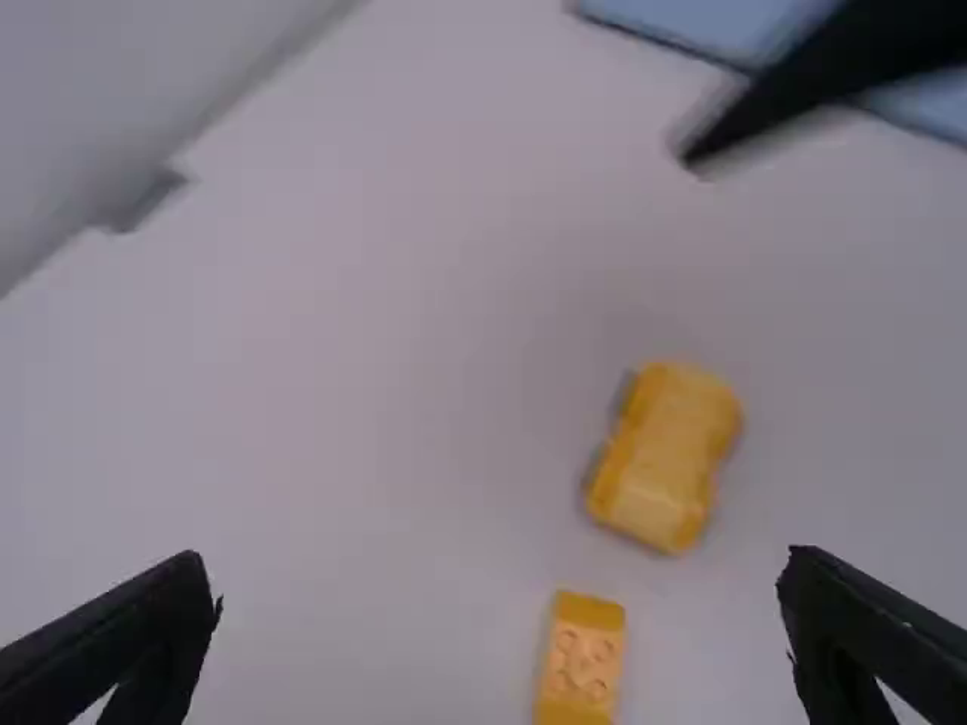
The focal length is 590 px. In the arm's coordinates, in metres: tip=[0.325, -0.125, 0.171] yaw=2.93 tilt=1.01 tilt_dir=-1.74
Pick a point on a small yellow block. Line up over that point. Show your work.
Small yellow block: pixel (585, 641)
Spot straight below the gripper: (531, 675)
Error right in the image ~ 0.025 m
Error up in the image ~ 0.013 m
Image right, in the arm's axes = (cos(yaw), sin(yaw)) = (cos(2.93), sin(2.93)) = (-0.978, 0.210)
Image up, in the arm's axes = (-sin(yaw), cos(yaw)) = (-0.210, -0.978)
Move = error right * image right + error up * image up = 0.025 * (-0.978, 0.210) + 0.013 * (-0.210, -0.978) = (-0.027, -0.007) m
Target = tip + move = (0.325, -0.125) + (-0.027, -0.007) = (0.298, -0.132) m
Length of the move = sqrt((-0.027)**2 + (-0.007)**2) = 0.028 m
Lined up to begin with (within 0.02 m)? 0.028 >= 0.02, so no
